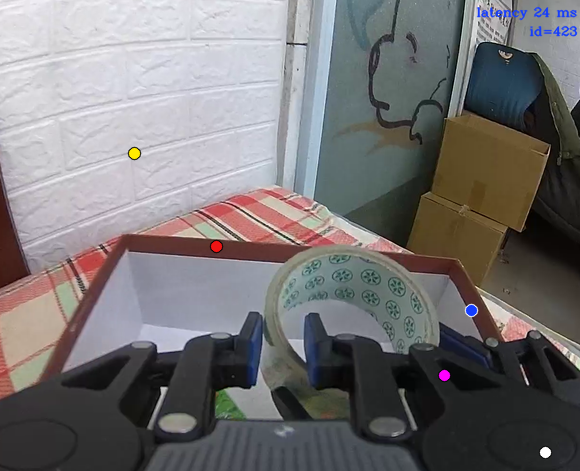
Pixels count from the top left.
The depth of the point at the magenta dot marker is 7.5 centimetres.
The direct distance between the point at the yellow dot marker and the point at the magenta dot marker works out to 46.7 centimetres.
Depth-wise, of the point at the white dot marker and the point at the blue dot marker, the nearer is the point at the white dot marker.
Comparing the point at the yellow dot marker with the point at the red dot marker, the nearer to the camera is the point at the red dot marker.
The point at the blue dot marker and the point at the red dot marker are 20.4 centimetres apart.
